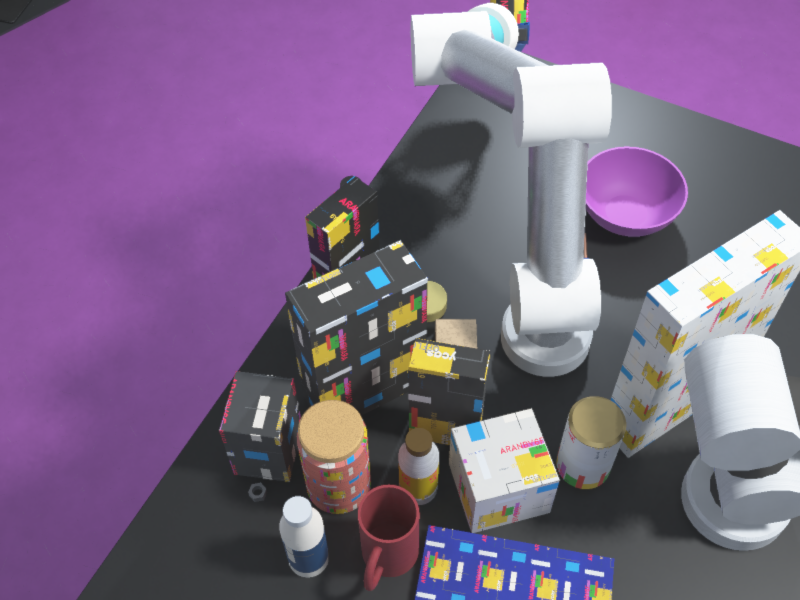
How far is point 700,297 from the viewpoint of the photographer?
1.023m

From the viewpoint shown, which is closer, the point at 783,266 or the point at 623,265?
the point at 783,266

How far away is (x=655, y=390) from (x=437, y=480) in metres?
0.279

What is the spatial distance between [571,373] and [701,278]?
32.3 cm

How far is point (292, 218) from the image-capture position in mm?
2312

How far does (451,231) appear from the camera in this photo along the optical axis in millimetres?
1460

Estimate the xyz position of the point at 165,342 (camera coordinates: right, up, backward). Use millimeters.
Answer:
(-494, -90, -2127)

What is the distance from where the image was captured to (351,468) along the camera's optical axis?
1122 millimetres

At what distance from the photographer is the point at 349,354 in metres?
1.160

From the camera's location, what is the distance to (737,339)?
100.4 centimetres

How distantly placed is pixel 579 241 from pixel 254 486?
0.493 m

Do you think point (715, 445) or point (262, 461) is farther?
point (262, 461)

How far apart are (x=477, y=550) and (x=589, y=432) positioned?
0.192m

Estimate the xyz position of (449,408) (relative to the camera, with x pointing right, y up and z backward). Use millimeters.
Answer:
(58, -128, -1188)

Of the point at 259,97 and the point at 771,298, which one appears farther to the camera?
the point at 259,97

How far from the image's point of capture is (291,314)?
1.133 m

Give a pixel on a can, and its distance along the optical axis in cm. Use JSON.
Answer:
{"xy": [590, 442], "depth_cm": 113.5}

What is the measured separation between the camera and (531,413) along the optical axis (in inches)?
46.63
